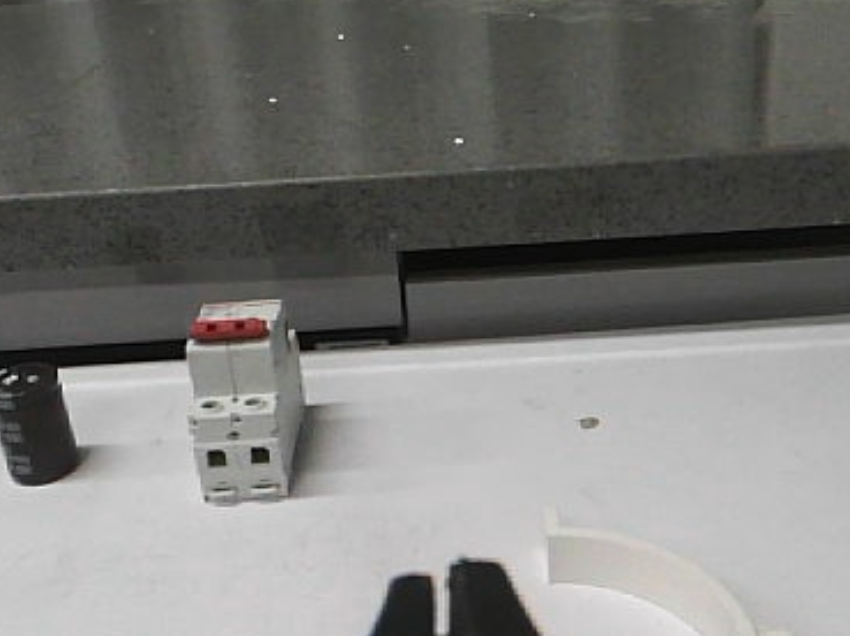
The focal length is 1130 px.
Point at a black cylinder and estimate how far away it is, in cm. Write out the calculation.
Position in the image: (26, 402)
Edge pixels: (16, 365), (50, 482)
Span in the image = √((50 - 16)² + (482 - 365)²) = 122 px
Actual span ≈ 5.3 cm
Depth = focal length · actual span / span in the image = 1130 · 5.3 / 122 = 49.1 cm
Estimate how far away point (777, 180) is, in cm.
53.3
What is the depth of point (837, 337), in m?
0.563
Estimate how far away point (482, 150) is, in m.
0.560
